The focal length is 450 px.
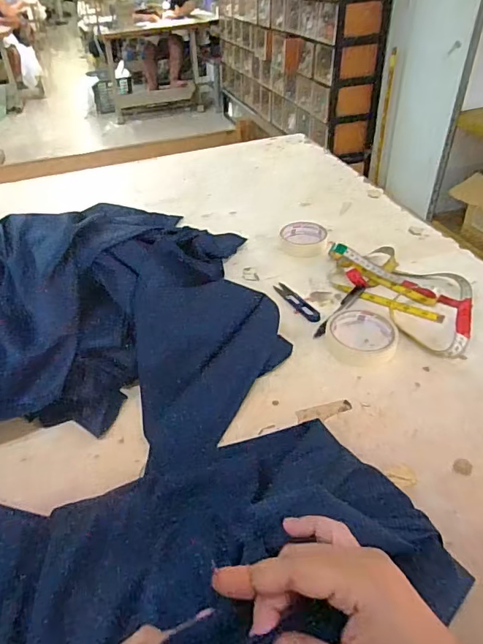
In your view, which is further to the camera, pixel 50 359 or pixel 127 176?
pixel 127 176

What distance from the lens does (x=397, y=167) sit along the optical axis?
214.7cm

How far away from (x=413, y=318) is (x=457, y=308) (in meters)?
0.072

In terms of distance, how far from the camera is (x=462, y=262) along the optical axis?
2.396 ft

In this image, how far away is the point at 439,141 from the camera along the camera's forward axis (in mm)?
1864

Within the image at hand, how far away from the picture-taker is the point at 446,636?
9.53 inches

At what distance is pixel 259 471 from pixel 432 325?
0.326 meters

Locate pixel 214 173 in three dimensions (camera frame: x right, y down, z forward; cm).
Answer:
(-6.9, -35.8, 105.7)

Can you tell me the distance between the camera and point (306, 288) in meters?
0.715

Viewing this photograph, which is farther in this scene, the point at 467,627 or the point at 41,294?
the point at 41,294

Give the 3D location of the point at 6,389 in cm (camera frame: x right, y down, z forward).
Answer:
(-25.7, 7.1, 48.2)

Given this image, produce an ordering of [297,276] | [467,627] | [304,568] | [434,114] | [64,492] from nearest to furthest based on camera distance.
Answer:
[304,568] → [467,627] → [64,492] → [297,276] → [434,114]

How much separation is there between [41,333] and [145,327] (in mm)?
119

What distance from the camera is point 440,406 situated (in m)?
0.535

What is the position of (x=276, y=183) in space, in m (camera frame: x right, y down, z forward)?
(0.075, -0.318, 1.013)

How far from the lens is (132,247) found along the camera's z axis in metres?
0.588

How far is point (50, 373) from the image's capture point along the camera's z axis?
19.80 inches

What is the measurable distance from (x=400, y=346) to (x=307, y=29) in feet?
7.121

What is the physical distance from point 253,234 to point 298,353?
314 millimetres

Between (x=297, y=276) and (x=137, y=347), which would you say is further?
(x=297, y=276)

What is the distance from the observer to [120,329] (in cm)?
54.1

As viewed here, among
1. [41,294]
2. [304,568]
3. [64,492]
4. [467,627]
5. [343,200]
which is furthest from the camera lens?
[343,200]

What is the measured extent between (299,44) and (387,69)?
0.493 m
